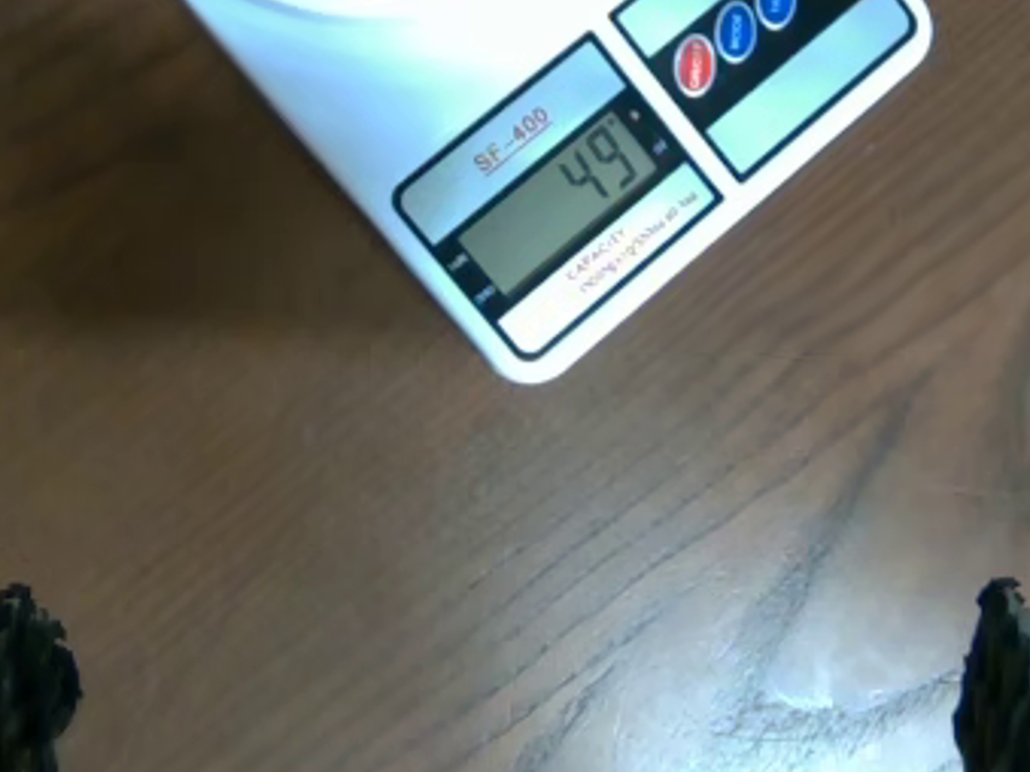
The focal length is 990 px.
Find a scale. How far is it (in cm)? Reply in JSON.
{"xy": [560, 95], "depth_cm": 25.2}
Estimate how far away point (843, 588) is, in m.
0.265
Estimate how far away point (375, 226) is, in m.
0.244
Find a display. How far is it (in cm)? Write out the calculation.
Pixel: (593, 174)
Edge pixels: (481, 265), (635, 142)
Size in the image = √((635 − 481)² + (265 − 142)²) = 197 px
Real size ≈ 5.1 cm
Depth = focal length × real size / size in the image = 990 × 5.1 / 197 = 25.6 cm
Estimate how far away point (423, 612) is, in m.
0.257
